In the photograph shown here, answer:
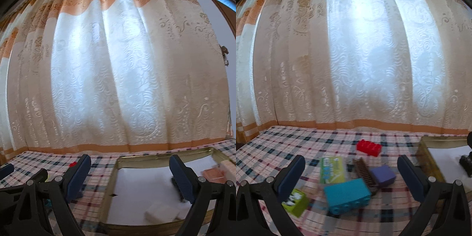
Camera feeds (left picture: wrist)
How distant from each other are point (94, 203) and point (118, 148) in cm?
24.3

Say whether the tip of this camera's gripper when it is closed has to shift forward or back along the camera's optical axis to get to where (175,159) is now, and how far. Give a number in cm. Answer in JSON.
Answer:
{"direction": "back", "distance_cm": 3.8}

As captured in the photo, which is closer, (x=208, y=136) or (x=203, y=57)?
(x=203, y=57)

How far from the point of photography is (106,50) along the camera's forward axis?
342mm

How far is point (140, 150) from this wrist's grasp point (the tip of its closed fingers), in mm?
291

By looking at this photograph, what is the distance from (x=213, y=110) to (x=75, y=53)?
0.612 meters

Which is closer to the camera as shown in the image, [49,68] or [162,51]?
[162,51]

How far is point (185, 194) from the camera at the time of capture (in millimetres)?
58

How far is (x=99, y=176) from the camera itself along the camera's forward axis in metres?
0.281

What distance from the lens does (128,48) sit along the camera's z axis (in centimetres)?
32.6

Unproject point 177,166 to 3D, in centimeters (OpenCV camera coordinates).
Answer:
(5.1, 4.2, 8.0)

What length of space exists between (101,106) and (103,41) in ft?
0.798

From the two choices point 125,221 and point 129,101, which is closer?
point 125,221

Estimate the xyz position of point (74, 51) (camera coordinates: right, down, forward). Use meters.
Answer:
(-0.194, -0.287, 0.396)

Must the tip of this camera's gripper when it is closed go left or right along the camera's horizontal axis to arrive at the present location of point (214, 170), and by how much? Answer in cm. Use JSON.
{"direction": "right", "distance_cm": 21.0}

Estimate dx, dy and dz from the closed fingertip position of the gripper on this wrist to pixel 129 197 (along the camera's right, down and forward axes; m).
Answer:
(0.005, 0.114, 0.055)

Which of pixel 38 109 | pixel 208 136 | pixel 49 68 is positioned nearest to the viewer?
pixel 208 136

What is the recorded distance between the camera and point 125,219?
12.9cm

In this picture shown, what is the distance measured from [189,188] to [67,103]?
1.462 feet

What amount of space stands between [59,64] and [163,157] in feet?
1.626

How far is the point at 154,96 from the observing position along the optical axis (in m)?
0.341

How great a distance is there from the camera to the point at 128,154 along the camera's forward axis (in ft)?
1.271

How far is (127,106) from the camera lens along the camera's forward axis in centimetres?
37.7

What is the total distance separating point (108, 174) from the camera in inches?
11.19

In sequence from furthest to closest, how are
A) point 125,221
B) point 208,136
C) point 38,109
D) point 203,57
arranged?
point 38,109 → point 208,136 → point 203,57 → point 125,221

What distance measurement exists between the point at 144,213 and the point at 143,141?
0.894 feet

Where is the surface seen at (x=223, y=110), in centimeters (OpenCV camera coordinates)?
(42.8, -4.2, 30.3)
